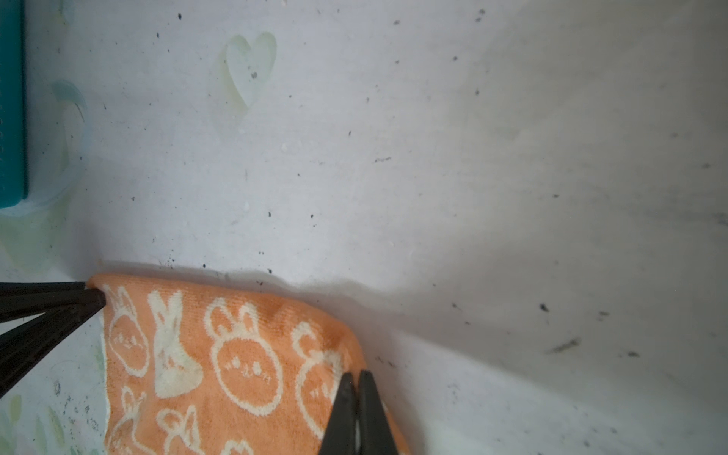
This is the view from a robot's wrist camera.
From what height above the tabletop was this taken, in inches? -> 4.3
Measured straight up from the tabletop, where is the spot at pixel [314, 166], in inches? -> 0.0
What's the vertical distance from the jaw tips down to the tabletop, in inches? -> 1.1
